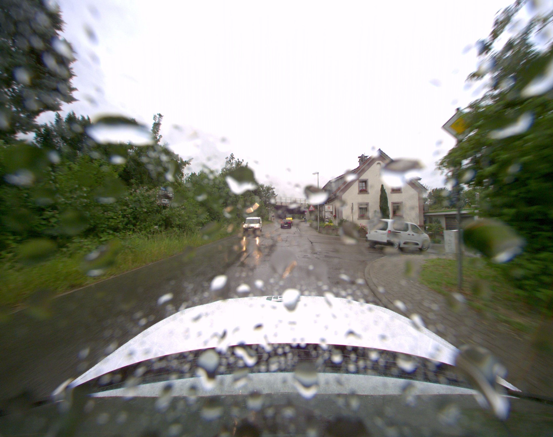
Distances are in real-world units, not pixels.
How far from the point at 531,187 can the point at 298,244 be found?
9.75 m

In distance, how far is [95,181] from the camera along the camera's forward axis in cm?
817

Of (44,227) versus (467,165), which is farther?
(44,227)

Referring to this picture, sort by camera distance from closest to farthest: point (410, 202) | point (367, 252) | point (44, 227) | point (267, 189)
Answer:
point (44, 227), point (367, 252), point (410, 202), point (267, 189)

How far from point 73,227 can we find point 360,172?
76.4 ft

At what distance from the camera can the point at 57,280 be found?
4.66 metres

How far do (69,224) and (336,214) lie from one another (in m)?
23.6

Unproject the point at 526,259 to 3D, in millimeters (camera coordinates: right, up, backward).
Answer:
(3057, -512, -2568)

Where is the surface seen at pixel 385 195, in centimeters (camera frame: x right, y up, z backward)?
(1105, 221, -2177)

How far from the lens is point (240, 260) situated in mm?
7471

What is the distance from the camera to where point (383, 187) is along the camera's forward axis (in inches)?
865

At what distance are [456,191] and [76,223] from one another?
9.96 m

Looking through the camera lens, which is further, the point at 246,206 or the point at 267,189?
the point at 267,189

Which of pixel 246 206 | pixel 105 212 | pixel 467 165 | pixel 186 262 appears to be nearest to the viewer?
pixel 467 165

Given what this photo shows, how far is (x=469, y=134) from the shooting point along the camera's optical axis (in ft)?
9.55

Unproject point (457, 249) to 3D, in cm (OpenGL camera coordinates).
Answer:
(318, -57, -372)

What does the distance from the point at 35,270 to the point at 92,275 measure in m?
1.13

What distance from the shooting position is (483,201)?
2962 mm

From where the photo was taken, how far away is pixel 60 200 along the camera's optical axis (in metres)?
6.12

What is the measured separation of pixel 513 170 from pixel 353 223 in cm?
2108

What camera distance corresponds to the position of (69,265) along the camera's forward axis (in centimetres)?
501

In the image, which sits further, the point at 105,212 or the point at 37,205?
the point at 105,212

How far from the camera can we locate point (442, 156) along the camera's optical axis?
3044 mm
